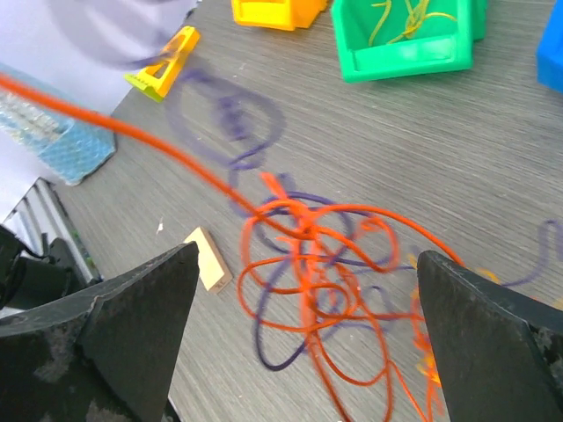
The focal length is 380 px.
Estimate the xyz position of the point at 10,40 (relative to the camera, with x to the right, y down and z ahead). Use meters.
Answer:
(-0.423, -0.268, 0.630)

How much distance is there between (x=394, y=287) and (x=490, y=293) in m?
0.203

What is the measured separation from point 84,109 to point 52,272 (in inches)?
13.11

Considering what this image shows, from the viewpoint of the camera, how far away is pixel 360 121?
1.235 feet

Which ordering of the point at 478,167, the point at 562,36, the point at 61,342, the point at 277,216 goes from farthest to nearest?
the point at 277,216
the point at 478,167
the point at 562,36
the point at 61,342

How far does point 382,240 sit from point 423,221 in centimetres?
3.7

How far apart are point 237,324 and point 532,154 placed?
286 millimetres

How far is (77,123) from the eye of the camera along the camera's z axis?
600 millimetres

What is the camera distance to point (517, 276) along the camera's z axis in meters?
0.243

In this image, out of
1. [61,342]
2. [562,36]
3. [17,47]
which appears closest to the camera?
[61,342]

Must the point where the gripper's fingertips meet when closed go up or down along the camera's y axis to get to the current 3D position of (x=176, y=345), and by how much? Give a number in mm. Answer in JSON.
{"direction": "down", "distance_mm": 28}

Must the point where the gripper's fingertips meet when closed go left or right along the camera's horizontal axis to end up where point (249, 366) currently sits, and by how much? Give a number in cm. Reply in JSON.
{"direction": "left", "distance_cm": 3.7}

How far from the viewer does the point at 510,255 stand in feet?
0.823

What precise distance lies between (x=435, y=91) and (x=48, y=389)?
0.357 metres

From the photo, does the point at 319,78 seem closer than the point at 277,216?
No

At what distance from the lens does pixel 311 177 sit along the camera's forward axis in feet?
1.248

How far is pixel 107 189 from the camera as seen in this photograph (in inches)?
23.33

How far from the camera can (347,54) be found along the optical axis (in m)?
0.354

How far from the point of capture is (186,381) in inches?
14.22

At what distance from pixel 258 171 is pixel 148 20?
0.483 meters

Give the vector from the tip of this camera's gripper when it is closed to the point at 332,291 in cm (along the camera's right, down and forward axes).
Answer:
(3.3, 5.0, 16.6)

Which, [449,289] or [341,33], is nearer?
[449,289]

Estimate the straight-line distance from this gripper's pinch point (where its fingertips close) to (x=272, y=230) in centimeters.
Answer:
23.2

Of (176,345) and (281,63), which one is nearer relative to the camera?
(176,345)

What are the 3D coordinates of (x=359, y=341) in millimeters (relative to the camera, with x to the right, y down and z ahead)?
(60, 100, 286)

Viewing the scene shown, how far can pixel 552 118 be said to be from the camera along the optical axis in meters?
0.272

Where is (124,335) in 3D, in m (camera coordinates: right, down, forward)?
(-0.038, 0.030, 0.096)
